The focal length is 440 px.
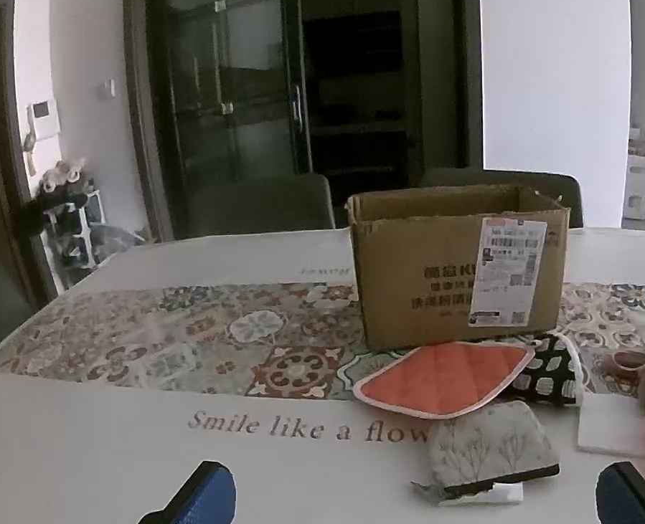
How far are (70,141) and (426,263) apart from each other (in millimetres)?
2346

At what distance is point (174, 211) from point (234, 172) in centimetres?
38.7

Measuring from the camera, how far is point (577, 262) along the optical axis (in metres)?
0.667

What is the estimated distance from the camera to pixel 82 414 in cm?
46.4

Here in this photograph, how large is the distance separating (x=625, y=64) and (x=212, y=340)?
1.733 meters

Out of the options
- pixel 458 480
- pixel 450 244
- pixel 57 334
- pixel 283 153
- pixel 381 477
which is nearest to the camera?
pixel 458 480

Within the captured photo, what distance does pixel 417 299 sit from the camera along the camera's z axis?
18.29 inches

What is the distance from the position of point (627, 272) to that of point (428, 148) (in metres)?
1.331

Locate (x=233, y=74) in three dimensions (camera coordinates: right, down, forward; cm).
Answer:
(-44.0, -86.9, 189.6)

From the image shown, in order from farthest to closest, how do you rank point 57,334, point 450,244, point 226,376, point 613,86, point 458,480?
1. point 613,86
2. point 57,334
3. point 226,376
4. point 450,244
5. point 458,480

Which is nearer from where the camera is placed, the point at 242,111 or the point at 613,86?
the point at 613,86

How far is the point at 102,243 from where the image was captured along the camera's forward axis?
2.067 meters

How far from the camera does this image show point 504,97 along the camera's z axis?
4.945 feet

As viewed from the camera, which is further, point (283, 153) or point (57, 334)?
point (283, 153)

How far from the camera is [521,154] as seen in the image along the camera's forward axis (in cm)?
156.6

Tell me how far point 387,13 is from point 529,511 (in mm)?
1917

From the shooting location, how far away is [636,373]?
1.154 ft

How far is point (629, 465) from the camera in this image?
0.263ft

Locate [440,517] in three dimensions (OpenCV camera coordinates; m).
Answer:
(0.080, 0.184, 0.272)

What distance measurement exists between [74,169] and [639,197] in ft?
13.677

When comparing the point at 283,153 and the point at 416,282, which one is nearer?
the point at 416,282

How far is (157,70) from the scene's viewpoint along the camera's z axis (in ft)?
6.401

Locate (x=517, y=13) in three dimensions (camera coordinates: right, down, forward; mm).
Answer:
(664, -985, 1376)
